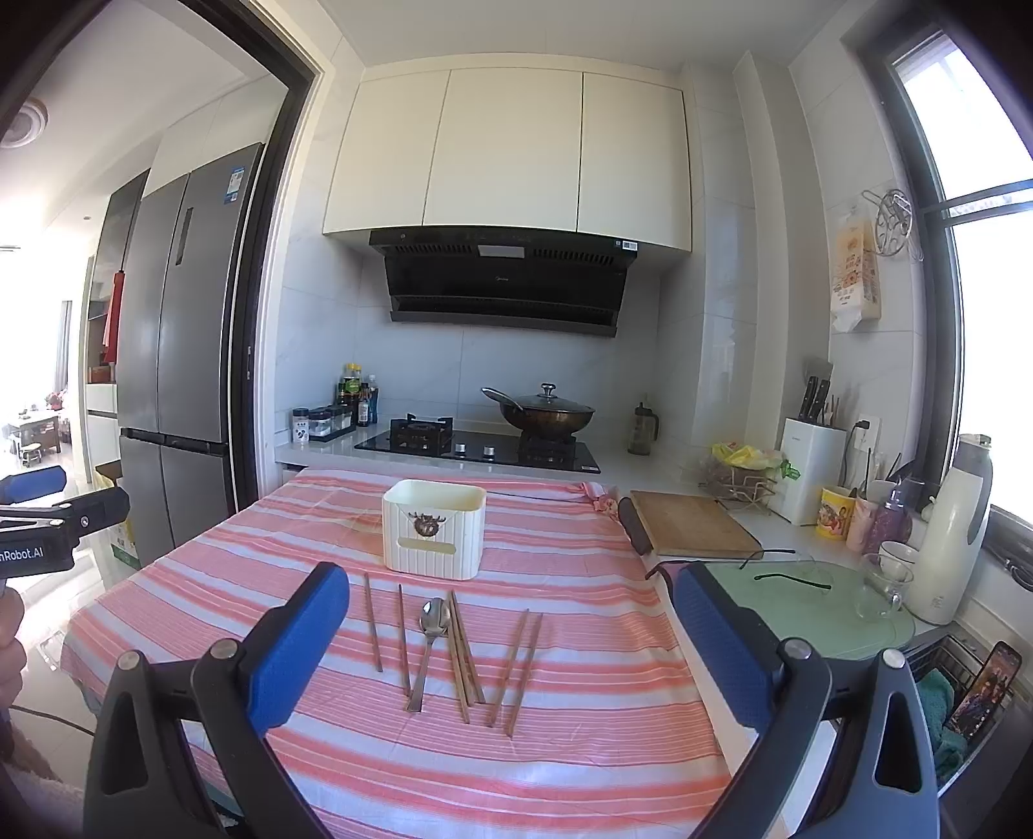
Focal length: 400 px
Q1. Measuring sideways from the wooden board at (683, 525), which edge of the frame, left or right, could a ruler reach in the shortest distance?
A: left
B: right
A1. B

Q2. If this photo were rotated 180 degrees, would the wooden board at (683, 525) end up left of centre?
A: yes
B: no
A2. A

